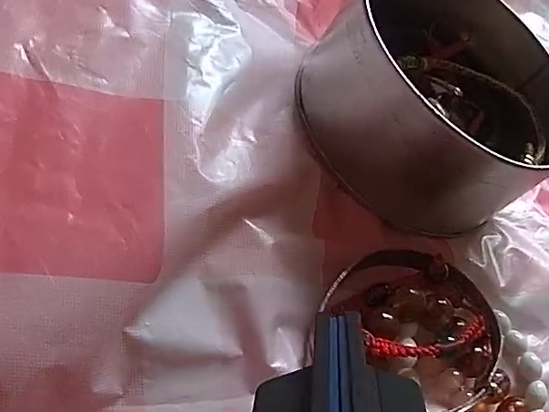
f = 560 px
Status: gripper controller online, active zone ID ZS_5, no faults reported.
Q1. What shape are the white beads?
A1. Rounded, slightly oval

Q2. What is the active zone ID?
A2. ZS_5

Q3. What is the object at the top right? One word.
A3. Tin

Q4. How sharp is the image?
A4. The image is somewhat soft and grainy.

Q5. need width of the round metal tin at (421, 106)
Reply in plain English.
A5. I'd put it at 8.6 cm.

